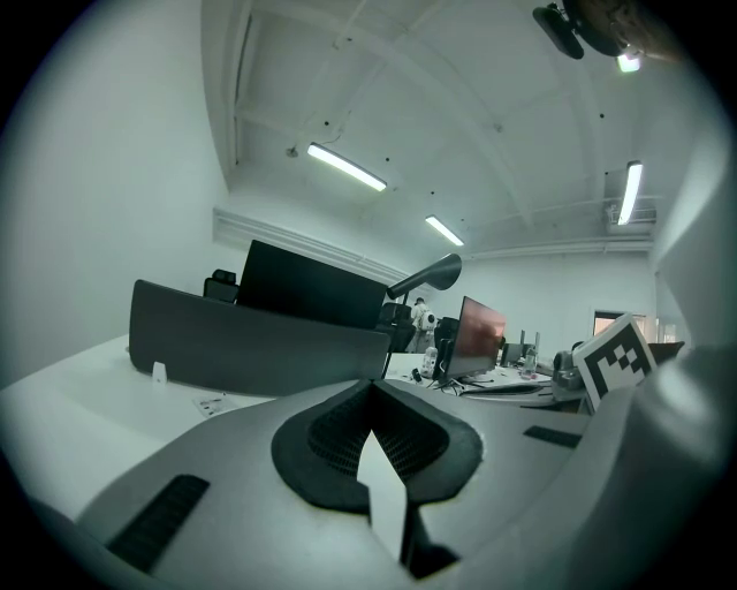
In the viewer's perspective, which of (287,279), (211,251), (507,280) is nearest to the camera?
(287,279)

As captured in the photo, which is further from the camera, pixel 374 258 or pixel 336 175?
pixel 374 258

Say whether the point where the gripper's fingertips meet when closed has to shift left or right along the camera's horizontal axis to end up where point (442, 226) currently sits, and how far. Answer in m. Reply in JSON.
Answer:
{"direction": "right", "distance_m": 1.322}

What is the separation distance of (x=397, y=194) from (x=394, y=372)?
3241 millimetres

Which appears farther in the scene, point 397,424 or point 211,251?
point 211,251

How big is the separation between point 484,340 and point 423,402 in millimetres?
952

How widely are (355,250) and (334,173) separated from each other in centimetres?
156.9

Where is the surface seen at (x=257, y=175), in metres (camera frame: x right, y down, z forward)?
(-2.124, -2.222, 2.569)

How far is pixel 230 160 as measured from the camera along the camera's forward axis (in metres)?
2.053

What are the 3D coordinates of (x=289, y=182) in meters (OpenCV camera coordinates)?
(-1.564, -2.158, 2.874)

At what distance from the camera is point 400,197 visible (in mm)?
3167

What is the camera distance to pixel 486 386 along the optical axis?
85.3cm

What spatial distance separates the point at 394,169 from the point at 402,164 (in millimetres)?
182

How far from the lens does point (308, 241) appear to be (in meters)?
2.921

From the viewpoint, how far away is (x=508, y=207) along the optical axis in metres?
2.595

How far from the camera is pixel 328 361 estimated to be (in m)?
0.510

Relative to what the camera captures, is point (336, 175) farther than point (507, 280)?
No

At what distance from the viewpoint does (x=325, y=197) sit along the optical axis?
3.229m

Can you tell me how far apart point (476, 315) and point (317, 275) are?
28.27 inches

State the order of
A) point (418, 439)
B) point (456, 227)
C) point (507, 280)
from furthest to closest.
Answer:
1. point (456, 227)
2. point (507, 280)
3. point (418, 439)

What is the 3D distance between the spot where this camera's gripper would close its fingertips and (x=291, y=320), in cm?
40.9

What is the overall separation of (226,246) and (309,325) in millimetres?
3316

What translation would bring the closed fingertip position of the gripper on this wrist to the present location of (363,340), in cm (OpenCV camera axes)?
(-3.0, 10.5, 45.7)

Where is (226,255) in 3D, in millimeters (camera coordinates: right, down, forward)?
(-2580, -683, 2563)

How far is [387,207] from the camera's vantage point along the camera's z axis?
11.516ft

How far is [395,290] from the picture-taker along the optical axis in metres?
0.531

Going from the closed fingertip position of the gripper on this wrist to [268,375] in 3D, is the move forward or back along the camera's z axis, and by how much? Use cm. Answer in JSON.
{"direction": "forward", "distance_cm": 31.0}
